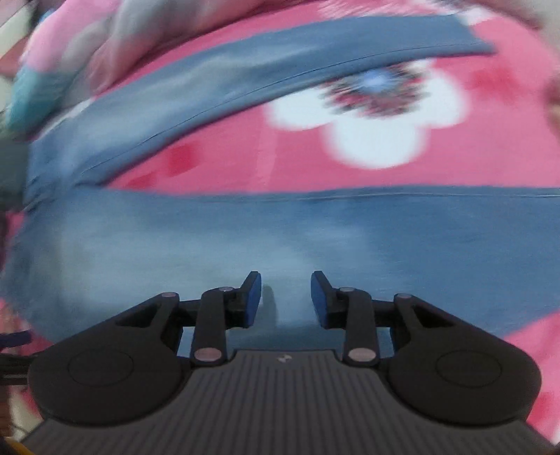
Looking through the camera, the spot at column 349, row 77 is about 26 centimeters away.
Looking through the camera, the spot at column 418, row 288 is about 17 centimeters away.
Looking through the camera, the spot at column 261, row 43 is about 29 centimeters away.
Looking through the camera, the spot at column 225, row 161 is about 24 centimeters away.
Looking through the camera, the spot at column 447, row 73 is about 25 centimeters away.
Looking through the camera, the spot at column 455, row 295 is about 16 centimeters away.
